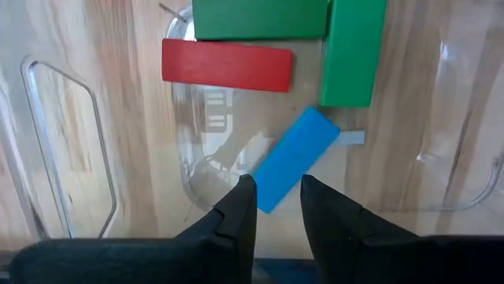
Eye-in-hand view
**In the approach direction, what's the distance between the fingertips and the red bar at (231, 65) in millimeters?**
~58 mm.

**am i left of the green bar at (357, 15)
(Y/N)**
Y.

**Find the distance between the long blue block at (312, 133) and the camera. (in millimeters)**
~161 mm.

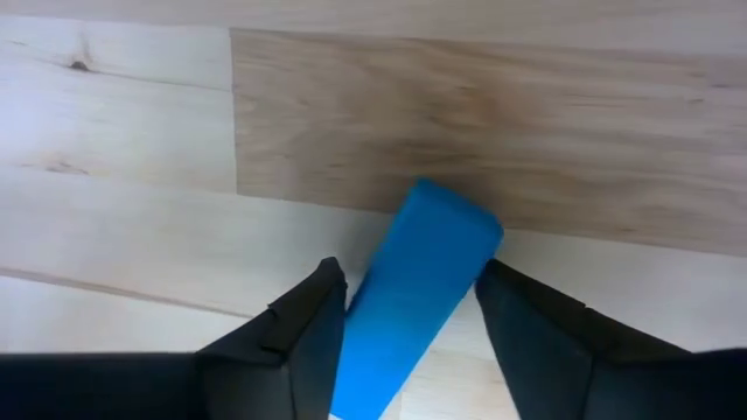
**Find the distance between the long blue block at (437, 250) and the camera. (in millimeters)**
~87 mm.

